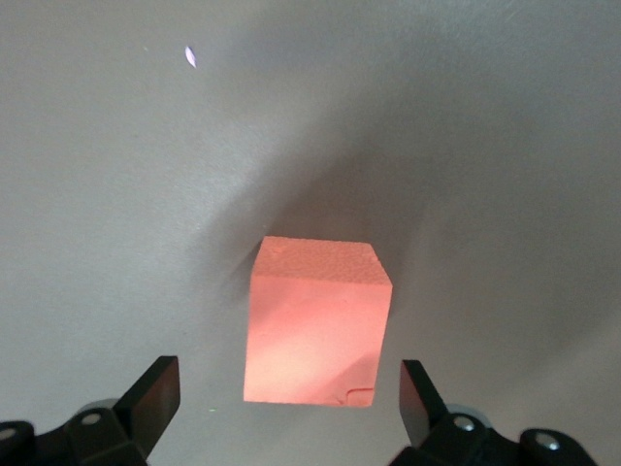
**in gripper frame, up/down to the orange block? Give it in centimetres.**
I'd say 4 cm up.

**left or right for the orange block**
Easy: right.

